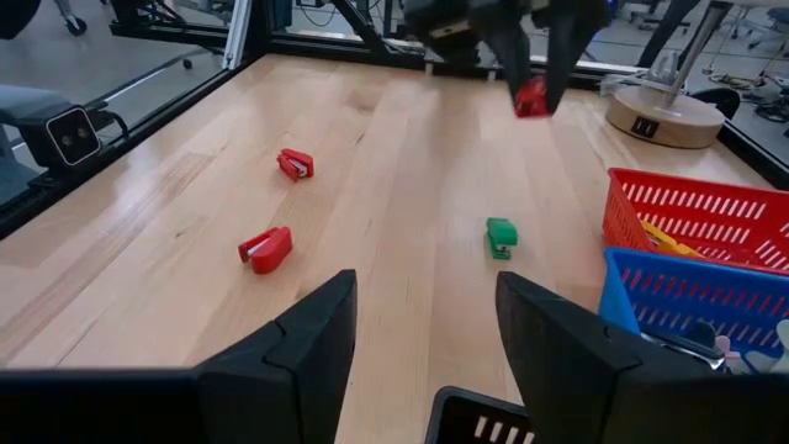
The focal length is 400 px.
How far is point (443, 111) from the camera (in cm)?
55.9
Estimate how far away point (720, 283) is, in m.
0.248
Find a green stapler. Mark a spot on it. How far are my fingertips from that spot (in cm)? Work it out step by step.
Where the fingertips would meet: at (430, 288), depth ≈ 10.9 cm
Green stapler: at (501, 234), depth ≈ 32.5 cm
Ahead = object depth - fingertip depth = 32.5 - 10.9 = 21.6 cm
Right of the fingertips ≈ 7.9 cm
Down from the fingertips ≈ -0.7 cm
Total distance = sqrt(ahead^2 + right^2 + down^2) = sqrt(21.6^2 + 7.9^2 + (-0.7)^2) = 23.0 cm
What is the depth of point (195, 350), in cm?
23.5
